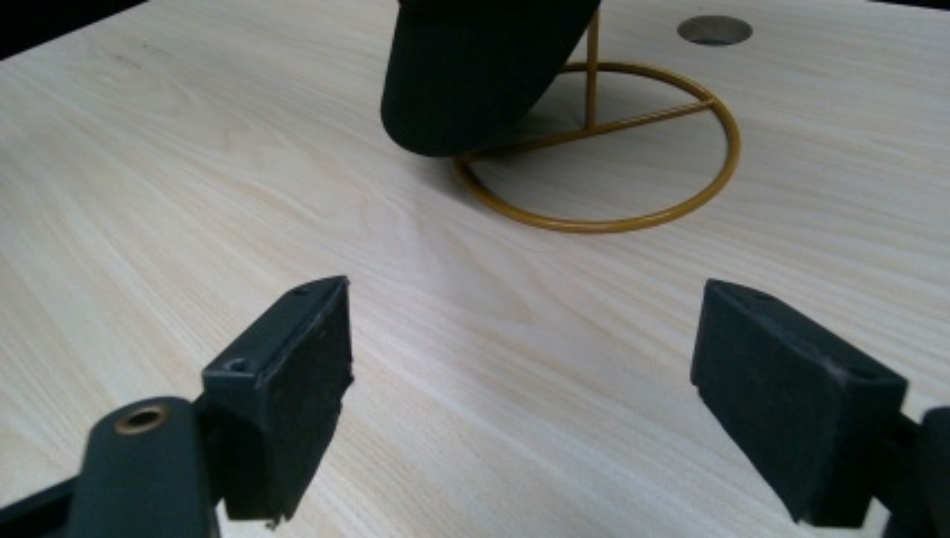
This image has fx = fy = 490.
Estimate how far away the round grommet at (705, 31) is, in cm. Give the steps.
Physical size ≈ 4.9 cm
Endpoints: (677, 31), (751, 31)
Size in pixels = 751 - 677 = 74 px
Depth = focal length × physical size / size in pixels = 490 × 4.9 / 74 = 32.4 cm
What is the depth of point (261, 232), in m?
0.261
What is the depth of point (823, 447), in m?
0.066
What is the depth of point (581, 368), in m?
0.187
